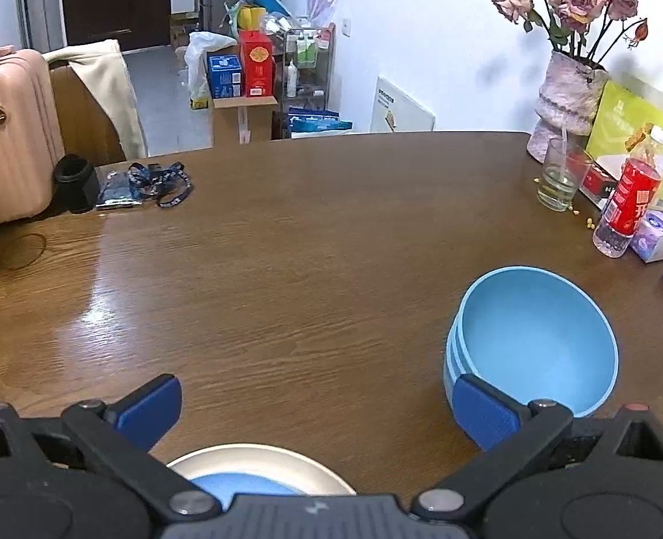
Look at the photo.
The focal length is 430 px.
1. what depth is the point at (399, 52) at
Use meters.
1.419 m.
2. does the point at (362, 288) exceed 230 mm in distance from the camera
Yes.
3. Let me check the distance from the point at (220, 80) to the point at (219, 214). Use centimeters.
153.0 cm.
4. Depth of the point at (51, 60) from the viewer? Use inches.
23.5 in.
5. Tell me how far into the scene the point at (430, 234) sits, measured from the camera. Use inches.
22.4 in.
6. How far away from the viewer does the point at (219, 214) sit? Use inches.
21.9 in.
